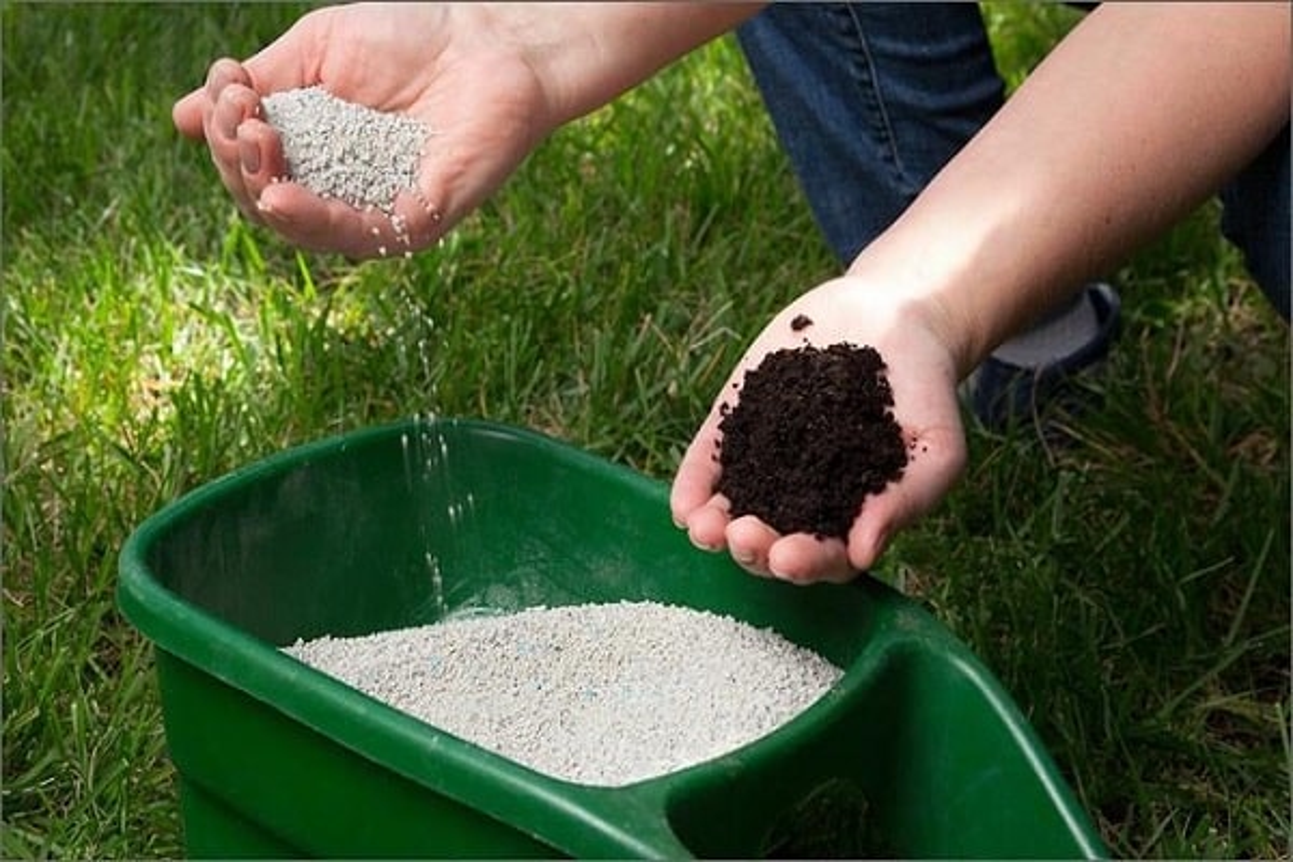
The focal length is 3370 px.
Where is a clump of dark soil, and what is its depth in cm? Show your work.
Position in the image: (811, 438)
Opposite edges: (757, 516), (873, 350)
Size in pixels = √((873 − 757)² + (516 − 350)²) = 203 px
Real size ≈ 8.9 cm
Distance from the camera = focal length × real size / size in pixels = 3370 × 8.9 / 203 = 147.7 cm
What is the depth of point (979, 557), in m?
1.830
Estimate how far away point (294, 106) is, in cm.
167.2
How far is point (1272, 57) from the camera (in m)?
1.546
